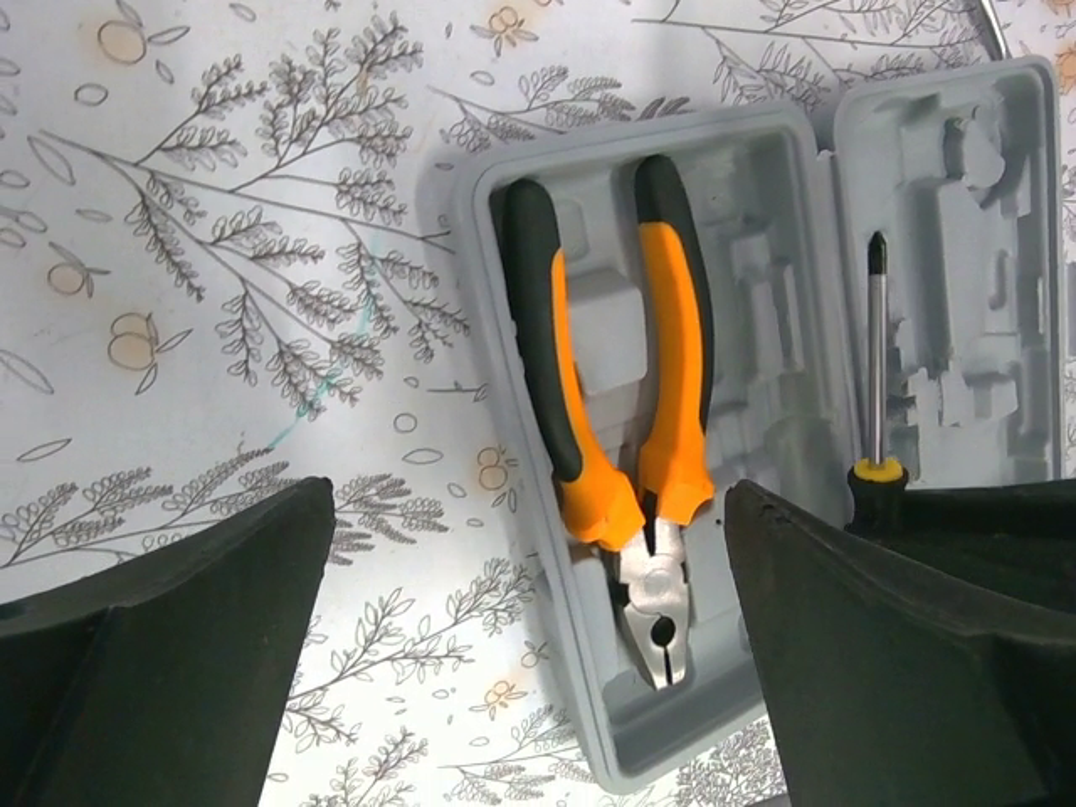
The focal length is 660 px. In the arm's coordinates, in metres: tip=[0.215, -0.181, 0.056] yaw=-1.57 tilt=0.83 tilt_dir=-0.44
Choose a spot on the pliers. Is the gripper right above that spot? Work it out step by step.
Pliers: at (636, 522)
Where the gripper would land: (457, 453)
Error right in the image: about 0.047 m
Error up in the image: about -0.020 m
Image right, in the arm's axes = (cos(yaw), sin(yaw)) = (cos(-1.57), sin(-1.57)) = (0.001, -1.000)
Image up, in the arm's axes = (-sin(yaw), cos(yaw)) = (1.000, 0.001)
Move = error right * image right + error up * image up = 0.047 * (0.001, -1.000) + (-0.020) * (1.000, 0.001) = (-0.020, -0.047) m
Goal = tip + move = (0.215, -0.181) + (-0.020, -0.047) = (0.195, -0.228) m
Distance to move = sqrt((-0.020)^2 + (-0.047)^2) = 0.051 m
Lined up (within 0.02 m)? 0.051 >= 0.02, so no
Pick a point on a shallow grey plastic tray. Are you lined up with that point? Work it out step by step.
Shallow grey plastic tray: at (938, 160)
Where the gripper would land: (457, 453)
Error right in the image: about 0.194 m
Error up in the image: about 0.102 m
Image right, in the arm's axes = (cos(yaw), sin(yaw)) = (cos(-1.57), sin(-1.57)) = (0.001, -1.000)
Image up, in the arm's axes = (-sin(yaw), cos(yaw)) = (1.000, 0.001)
Move = error right * image right + error up * image up = 0.194 * (0.001, -1.000) + 0.102 * (1.000, 0.001) = (0.102, -0.194) m
Goal = tip + move = (0.215, -0.181) + (0.102, -0.194) = (0.317, -0.375) m
Distance to move = sqrt(0.102^2 + (-0.194)^2) = 0.219 m
Lined up (within 0.02 m)? 0.219 >= 0.02, so no
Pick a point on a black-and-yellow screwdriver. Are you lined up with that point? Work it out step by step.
Black-and-yellow screwdriver: at (876, 478)
Where the gripper would land: (457, 453)
Error right in the image: about 0.126 m
Error up in the image: about -0.011 m
Image right, in the arm's axes = (cos(yaw), sin(yaw)) = (cos(-1.57), sin(-1.57)) = (0.001, -1.000)
Image up, in the arm's axes = (-sin(yaw), cos(yaw)) = (1.000, 0.001)
Move = error right * image right + error up * image up = 0.126 * (0.001, -1.000) + (-0.011) * (1.000, 0.001) = (-0.011, -0.126) m
Goal = tip + move = (0.215, -0.181) + (-0.011, -0.126) = (0.204, -0.307) m
Distance to move = sqrt((-0.011)^2 + (-0.126)^2) = 0.126 m
Lined up (within 0.02 m)? 0.126 >= 0.02, so no
